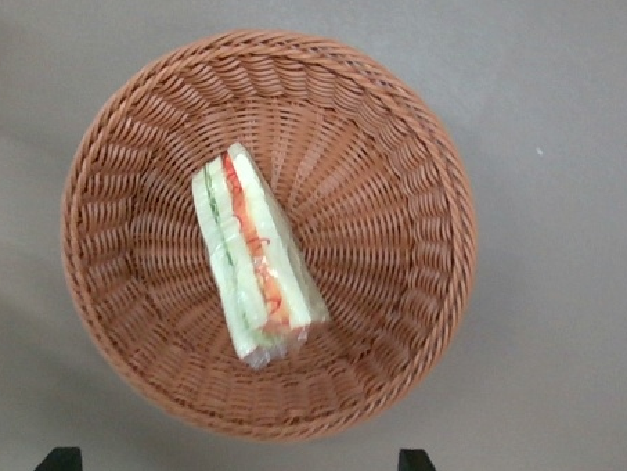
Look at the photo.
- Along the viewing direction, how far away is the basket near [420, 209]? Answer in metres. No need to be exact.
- about 0.39 metres
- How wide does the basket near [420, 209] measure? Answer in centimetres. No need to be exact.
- about 29 centimetres
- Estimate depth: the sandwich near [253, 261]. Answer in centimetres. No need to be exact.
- about 33 centimetres
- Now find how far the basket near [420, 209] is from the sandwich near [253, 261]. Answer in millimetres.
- about 139 millimetres
